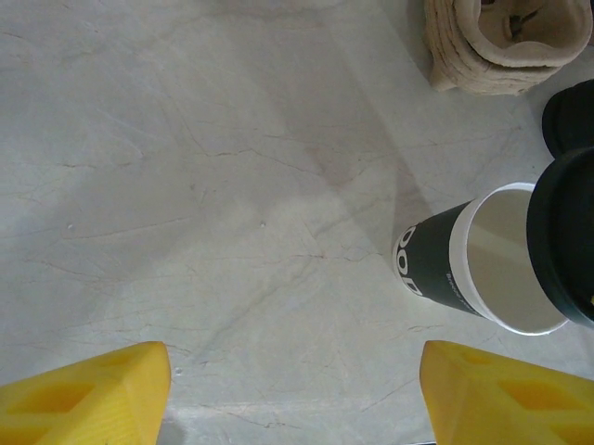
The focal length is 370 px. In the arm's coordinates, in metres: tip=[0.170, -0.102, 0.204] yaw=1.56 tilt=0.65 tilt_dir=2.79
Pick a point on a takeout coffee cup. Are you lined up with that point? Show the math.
Takeout coffee cup: pixel (436, 264)
Going straight down, the gripper lands at: (231, 309)
Gap right in the image ≈ 0.122 m
Gap up in the image ≈ 0.029 m
Image right, in the arm's axes = (cos(yaw), sin(yaw)) = (cos(1.56), sin(1.56)) = (0.011, 1.000)
Image up, in the arm's axes = (-sin(yaw), cos(yaw)) = (-1.000, 0.011)
Move = gap right × image right + gap up × image up = 0.122 × (0.011, 1.000) + 0.029 × (-1.000, 0.011) = (-0.028, 0.122) m
Goal = tip + move = (0.170, -0.102) + (-0.028, 0.122) = (0.142, 0.020) m
Distance to move = √((-0.028)² + 0.122²) = 0.125 m
Lined up (within 0.02 m)? 0.125 ≥ 0.02, so no
